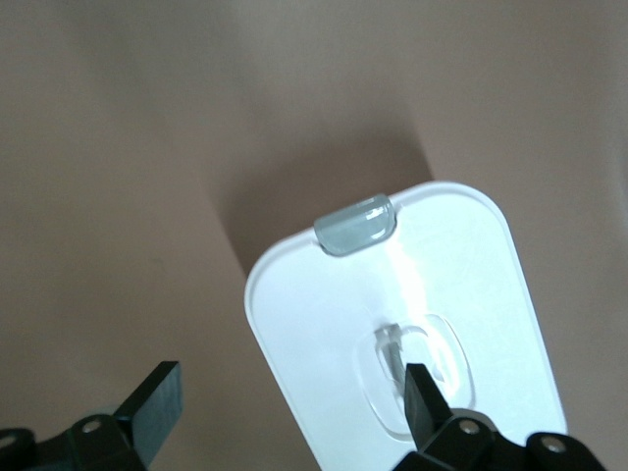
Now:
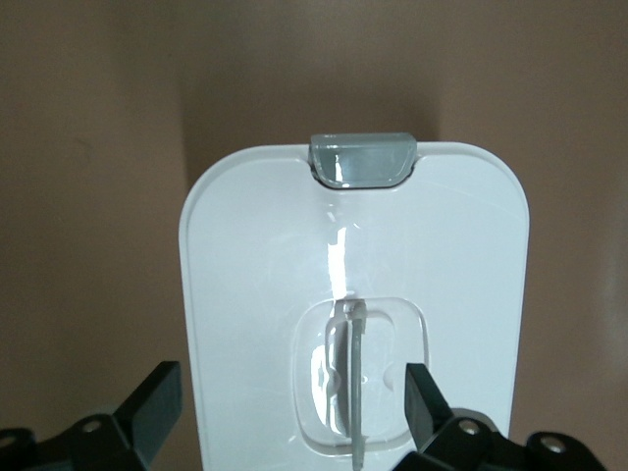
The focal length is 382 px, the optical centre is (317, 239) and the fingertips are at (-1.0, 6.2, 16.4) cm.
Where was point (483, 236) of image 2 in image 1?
[471, 248]
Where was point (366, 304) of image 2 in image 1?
[399, 326]
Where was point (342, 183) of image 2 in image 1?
[348, 249]
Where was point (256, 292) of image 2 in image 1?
[315, 343]
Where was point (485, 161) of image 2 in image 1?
[451, 193]
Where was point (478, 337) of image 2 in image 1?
[497, 321]
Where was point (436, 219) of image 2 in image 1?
[428, 248]
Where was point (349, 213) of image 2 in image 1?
[361, 268]
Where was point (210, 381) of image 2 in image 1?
[305, 411]
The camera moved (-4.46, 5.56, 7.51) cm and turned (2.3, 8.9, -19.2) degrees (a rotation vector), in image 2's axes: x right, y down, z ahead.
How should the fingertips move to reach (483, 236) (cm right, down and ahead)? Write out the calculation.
Match in image 1: (471, 248)
Lens distortion: small
Without the rotation = (471, 248) rotated by (-2.3, -8.9, 19.2) degrees = (394, 301)
Shift in x = 394 - 483 = -89 px
Pixels from centre = 394 - 317 = 77 px
Depth = (focal length · move right - pixels from centre · move ahead) / shift = (382 · (-4.46) - 77 · 7.51) / (-89) = (-1703.72 - 578.27) / (-89) = -2281.99 / (-89) = 25.6 cm
Right of the camera = (x - centre x) · depth / focal length = (483 - 317) · 25.6 / 382 = 11.1 cm
Down from the camera = (y - centre y) · depth / focal length = (236 - 239) · 25.6 / 382 = -0.2 cm
From the fingertips = (right, down, depth) - fingertips = (11.1, -0.2, 25.6) - (-1.0, 6.2, 16.4) = (12.1, -6.4, 9.2) cm
Would closing now pinch that exact spot? no
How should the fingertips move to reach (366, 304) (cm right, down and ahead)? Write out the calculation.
Match in image 1: (399, 326)
Lens distortion: small
Without the rotation = (399, 326) rotated by (-2.3, -8.9, 19.2) degrees = (305, 353)
Shift in x = 305 - 366 = -61 px
Pixels from centre = 305 - 317 = -12 px
Depth = (focal length · move right - pixels from centre · move ahead) / shift = (382 · (-4.46) - (-12) · 7.51) / (-61) = (-1703.72 - (-90.12)) / (-61) = -1613.6 / (-61) = 26.5 cm
Right of the camera = (x - centre x) · depth / focal length = (366 - 317) · 26.5 / 382 = 3.4 cm
Down from the camera = (y - centre y) · depth / focal length = (304 - 239) · 26.5 / 382 = 4.5 cm
From the fingertips = (right, down, depth) - fingertips = (3.4, 4.5, 26.5) - (-1.0, 6.2, 16.4) = (4.4, -1.7, 10.1) cm
Would closing now pinch that exact spot? no
